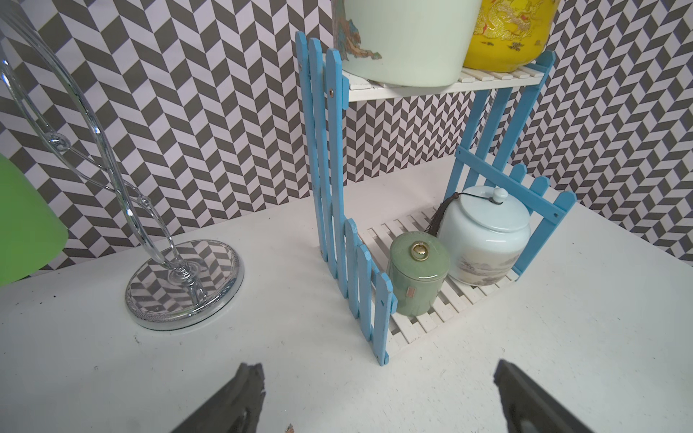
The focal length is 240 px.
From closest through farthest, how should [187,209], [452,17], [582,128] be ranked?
[452,17], [187,209], [582,128]

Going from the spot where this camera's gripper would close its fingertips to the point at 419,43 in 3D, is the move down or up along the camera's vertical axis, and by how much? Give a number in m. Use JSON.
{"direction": "up", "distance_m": 0.185}

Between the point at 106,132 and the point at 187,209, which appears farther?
the point at 187,209

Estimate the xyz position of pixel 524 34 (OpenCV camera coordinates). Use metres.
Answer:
(0.161, -0.193, 0.251)

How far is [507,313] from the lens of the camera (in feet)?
1.27

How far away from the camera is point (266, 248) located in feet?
1.43

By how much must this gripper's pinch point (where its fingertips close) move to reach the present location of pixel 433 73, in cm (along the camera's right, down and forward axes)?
(5.5, -17.5, 10.7)

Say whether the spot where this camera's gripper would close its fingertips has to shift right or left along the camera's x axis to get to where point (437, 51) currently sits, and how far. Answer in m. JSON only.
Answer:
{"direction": "right", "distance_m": 0.055}

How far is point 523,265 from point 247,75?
532mm

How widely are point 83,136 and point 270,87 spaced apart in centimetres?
24.9

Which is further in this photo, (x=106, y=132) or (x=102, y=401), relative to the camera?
(x=106, y=132)

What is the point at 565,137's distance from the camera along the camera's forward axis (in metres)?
0.66

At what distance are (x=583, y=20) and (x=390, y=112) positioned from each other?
48.5 cm

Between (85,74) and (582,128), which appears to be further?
(582,128)

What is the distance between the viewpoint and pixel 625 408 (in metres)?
0.30

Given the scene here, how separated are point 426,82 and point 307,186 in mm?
391

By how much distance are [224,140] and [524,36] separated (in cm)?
43.4

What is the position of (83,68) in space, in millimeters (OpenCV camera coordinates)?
(-333, -180, 285)

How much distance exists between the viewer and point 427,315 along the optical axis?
0.36 meters

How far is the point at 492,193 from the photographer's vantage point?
36.9 cm

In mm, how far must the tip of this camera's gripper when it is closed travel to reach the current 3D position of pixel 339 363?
247

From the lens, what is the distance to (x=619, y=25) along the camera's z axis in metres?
0.52

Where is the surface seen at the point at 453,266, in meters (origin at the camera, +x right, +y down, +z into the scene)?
(0.137, 0.051, 0.391)

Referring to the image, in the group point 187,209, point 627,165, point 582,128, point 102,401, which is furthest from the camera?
point 582,128

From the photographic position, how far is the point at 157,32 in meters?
0.30

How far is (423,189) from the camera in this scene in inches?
24.10

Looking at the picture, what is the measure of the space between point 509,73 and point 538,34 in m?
0.04
